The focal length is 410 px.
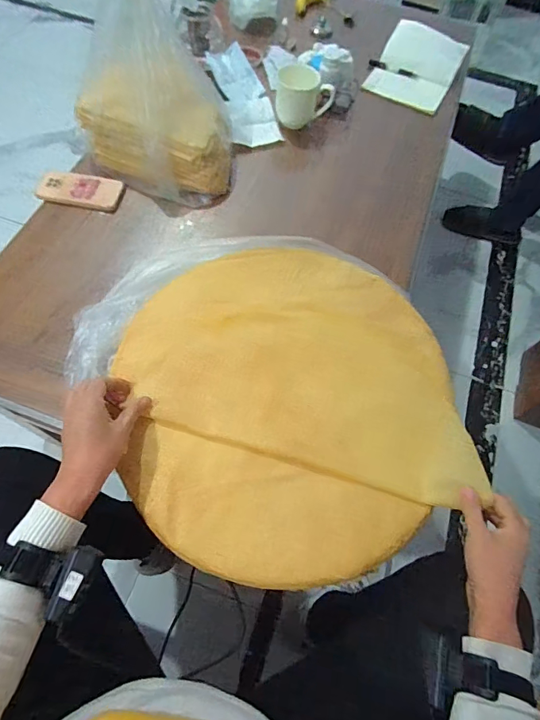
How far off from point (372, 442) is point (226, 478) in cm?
21.8

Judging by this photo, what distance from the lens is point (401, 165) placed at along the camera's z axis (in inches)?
35.63

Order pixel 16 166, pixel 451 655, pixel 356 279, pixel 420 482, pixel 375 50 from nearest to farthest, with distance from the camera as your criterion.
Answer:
pixel 451 655
pixel 420 482
pixel 356 279
pixel 375 50
pixel 16 166

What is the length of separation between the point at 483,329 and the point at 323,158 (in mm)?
780

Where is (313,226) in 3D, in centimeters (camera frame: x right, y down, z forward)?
(9.2, -28.1, 85.7)

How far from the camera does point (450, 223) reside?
154.4cm

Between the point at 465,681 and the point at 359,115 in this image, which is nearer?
the point at 465,681

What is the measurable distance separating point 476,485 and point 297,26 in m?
1.310

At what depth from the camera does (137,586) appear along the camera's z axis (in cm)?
97.0

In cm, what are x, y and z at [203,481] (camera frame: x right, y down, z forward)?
(-8.9, 16.4, 54.9)

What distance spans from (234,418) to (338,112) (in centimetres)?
87.1

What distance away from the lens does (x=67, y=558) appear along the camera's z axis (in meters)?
0.431

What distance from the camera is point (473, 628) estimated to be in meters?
0.468

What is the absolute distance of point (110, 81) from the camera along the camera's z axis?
767 millimetres

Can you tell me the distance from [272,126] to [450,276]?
2.882 ft

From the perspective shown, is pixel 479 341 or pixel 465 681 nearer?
pixel 465 681

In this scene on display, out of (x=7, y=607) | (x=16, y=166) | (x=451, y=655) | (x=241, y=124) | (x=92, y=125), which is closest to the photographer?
(x=7, y=607)

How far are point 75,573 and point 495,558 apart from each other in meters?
0.474

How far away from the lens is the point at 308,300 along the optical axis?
2.255 feet

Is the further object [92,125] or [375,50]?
[375,50]

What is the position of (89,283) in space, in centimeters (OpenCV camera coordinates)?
(-33.7, -14.3, 76.2)

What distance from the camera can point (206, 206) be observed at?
2.800ft

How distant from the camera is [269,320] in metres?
0.663
